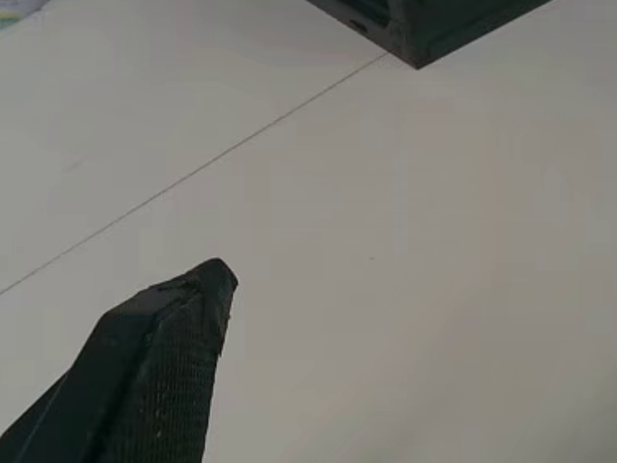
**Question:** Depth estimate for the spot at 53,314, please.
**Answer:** ~250 mm

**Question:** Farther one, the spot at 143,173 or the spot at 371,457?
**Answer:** The spot at 143,173

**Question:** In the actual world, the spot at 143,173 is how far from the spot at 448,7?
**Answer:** ~153 mm

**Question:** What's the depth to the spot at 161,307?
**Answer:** ~83 mm

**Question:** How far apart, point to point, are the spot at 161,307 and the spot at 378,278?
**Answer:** ~135 mm

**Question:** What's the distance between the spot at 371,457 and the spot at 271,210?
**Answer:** ~117 mm

